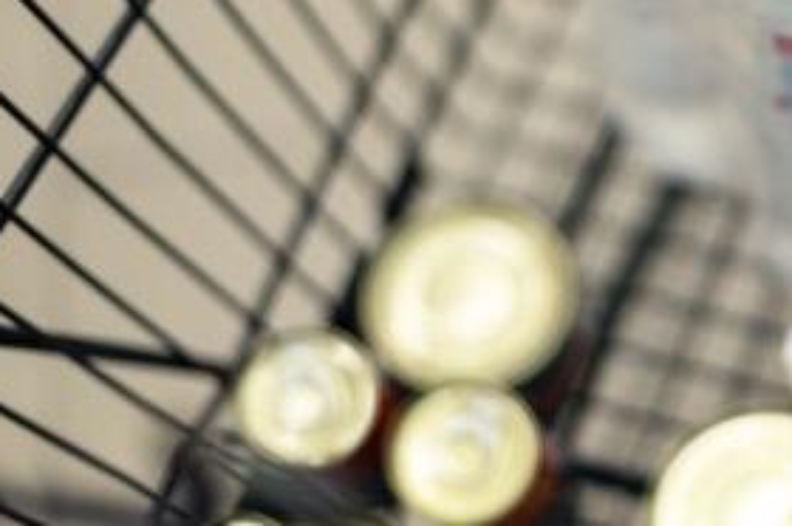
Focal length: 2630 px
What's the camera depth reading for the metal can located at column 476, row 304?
38.5in

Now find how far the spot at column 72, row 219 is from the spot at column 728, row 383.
12.0in

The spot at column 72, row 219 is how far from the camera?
44.7in

